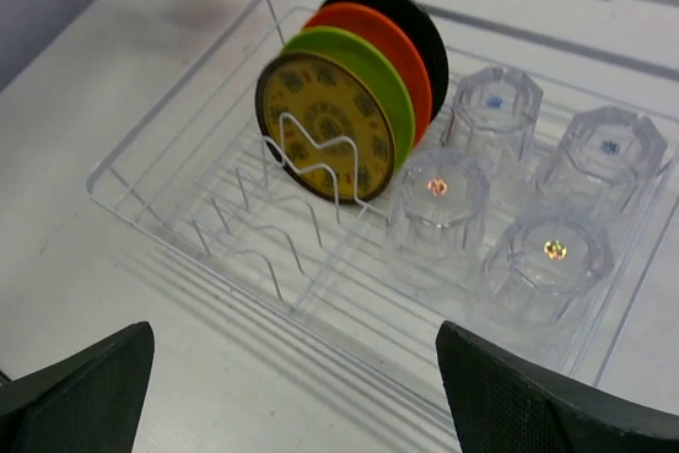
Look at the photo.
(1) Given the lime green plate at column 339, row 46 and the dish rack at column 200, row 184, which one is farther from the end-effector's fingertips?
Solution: The dish rack
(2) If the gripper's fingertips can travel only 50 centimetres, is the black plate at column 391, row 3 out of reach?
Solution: No
